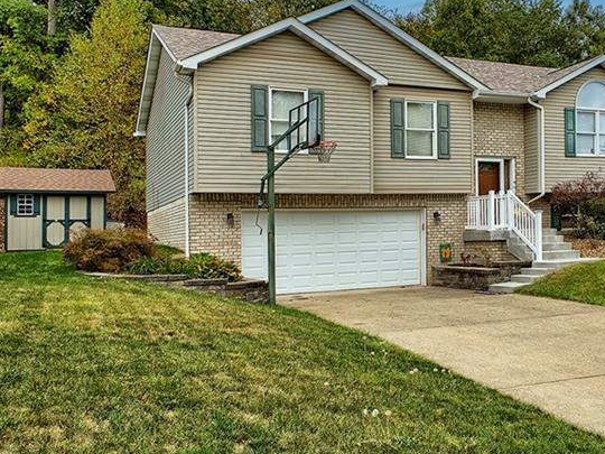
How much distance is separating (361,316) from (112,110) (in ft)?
52.1

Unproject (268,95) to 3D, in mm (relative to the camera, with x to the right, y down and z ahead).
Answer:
(-737, -2934, 15116)

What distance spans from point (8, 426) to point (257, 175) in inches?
433

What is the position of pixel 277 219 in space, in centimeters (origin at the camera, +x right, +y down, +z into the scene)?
(-56, -20, 1624)

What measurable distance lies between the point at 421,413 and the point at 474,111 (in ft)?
47.8

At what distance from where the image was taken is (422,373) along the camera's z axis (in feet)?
23.5

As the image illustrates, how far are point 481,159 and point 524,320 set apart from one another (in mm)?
8937

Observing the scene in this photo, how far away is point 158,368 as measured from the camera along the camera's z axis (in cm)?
621

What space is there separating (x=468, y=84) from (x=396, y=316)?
26.6 ft

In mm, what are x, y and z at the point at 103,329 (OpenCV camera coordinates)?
(-2057, 1056, 7553)

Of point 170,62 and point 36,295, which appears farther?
point 170,62

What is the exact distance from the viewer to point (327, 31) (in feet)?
54.2

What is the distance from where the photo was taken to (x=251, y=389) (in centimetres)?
582

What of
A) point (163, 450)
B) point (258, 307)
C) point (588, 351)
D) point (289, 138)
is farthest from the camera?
point (289, 138)

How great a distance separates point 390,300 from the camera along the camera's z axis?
14.1m

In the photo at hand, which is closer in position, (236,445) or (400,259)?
(236,445)

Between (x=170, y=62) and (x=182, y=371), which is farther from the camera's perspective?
(x=170, y=62)

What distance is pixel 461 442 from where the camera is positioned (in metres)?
4.89

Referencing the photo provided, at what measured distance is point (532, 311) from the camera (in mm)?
11659

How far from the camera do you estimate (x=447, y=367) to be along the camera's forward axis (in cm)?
766

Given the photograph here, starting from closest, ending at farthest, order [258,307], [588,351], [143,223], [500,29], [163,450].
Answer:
1. [163,450]
2. [588,351]
3. [258,307]
4. [143,223]
5. [500,29]

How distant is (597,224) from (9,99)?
2740 cm

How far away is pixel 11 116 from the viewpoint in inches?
1380
